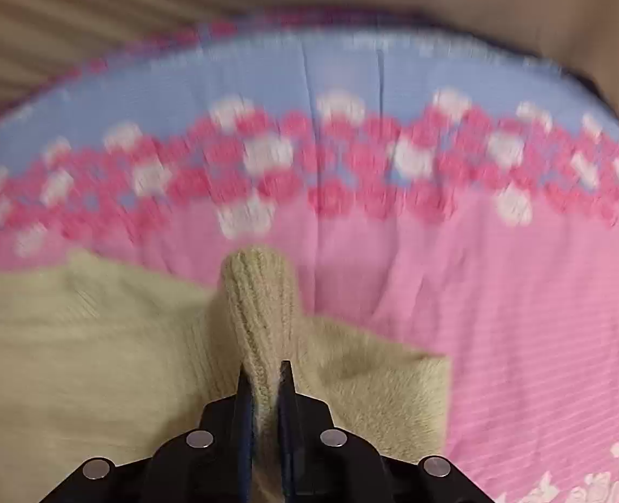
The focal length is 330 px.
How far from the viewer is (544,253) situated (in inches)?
7.91

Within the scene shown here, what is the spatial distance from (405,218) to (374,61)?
188 millimetres

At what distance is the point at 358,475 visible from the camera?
0.059 m

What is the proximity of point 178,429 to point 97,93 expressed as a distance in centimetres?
38.2

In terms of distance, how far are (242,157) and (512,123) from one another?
0.249 meters

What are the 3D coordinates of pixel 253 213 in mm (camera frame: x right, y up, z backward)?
(-36, 25, -218)

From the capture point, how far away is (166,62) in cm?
33.2

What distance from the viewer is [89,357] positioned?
155mm

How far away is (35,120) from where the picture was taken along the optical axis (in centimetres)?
31.1

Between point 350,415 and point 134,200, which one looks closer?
point 350,415

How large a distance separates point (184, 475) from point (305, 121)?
0.256 m

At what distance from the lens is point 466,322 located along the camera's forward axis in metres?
0.179

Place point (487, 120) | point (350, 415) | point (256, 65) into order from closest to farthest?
point (350, 415) < point (487, 120) < point (256, 65)

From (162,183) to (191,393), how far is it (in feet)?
0.530

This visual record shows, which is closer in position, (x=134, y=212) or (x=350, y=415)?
(x=350, y=415)

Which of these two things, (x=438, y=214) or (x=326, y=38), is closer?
(x=438, y=214)

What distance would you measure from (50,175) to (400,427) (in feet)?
1.160

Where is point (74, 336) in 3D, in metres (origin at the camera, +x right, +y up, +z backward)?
(-0.141, -0.049, -0.162)

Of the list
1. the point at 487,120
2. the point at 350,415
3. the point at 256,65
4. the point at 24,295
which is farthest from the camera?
the point at 256,65

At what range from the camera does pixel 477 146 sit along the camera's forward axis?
24.6 centimetres

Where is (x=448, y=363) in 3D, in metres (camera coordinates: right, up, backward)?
(0.065, -0.049, -0.139)

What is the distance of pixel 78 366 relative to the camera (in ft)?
0.501

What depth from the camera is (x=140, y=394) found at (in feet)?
0.471
